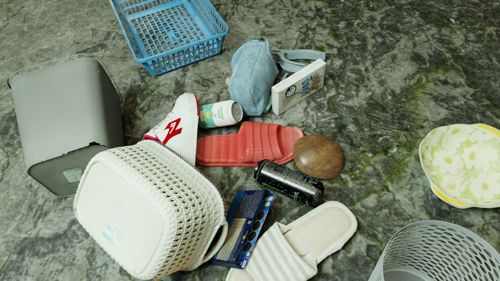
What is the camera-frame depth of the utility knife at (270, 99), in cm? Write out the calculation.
Edge pixels: (285, 72), (264, 113)
Physical size across the line of sight ≈ 11.3 cm
Apparent size = √((285 - 264)² + (113 - 72)²) = 46 px
Focal length ≈ 360 px
Depth = focal length · physical size / apparent size = 360 · 11.3 / 46 = 88.4 cm
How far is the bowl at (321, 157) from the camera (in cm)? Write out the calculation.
Edge pixels: (293, 156), (344, 156)
Physical size across the line of sight ≈ 10.6 cm
Apparent size = 344 - 293 = 51 px
Depth = focal length · physical size / apparent size = 360 · 10.6 / 51 = 74.8 cm
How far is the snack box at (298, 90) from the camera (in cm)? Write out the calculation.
Edge pixels: (271, 102), (325, 67)
Physical size across the line of sight ≈ 15.1 cm
Apparent size = √((325 - 271)² + (102 - 67)²) = 64 px
Depth = focal length · physical size / apparent size = 360 · 15.1 / 64 = 84.9 cm
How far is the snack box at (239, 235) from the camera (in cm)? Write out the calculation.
Edge pixels: (256, 190), (225, 266)
Physical size across the line of sight ≈ 15.2 cm
Apparent size = √((256 - 225)² + (266 - 190)²) = 82 px
Depth = focal length · physical size / apparent size = 360 · 15.2 / 82 = 66.7 cm
